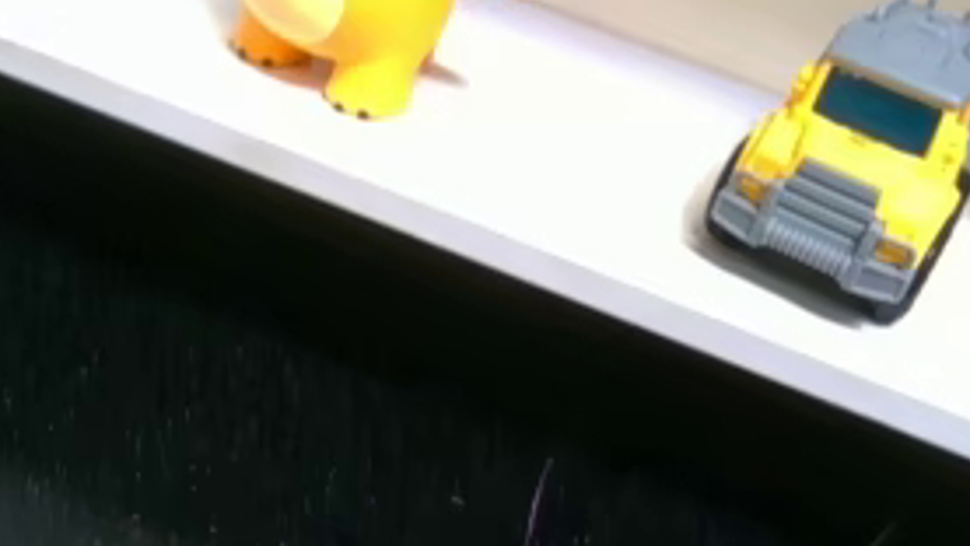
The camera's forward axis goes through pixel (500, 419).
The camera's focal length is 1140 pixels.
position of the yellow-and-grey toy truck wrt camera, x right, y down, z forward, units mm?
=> (94, -74, 296)
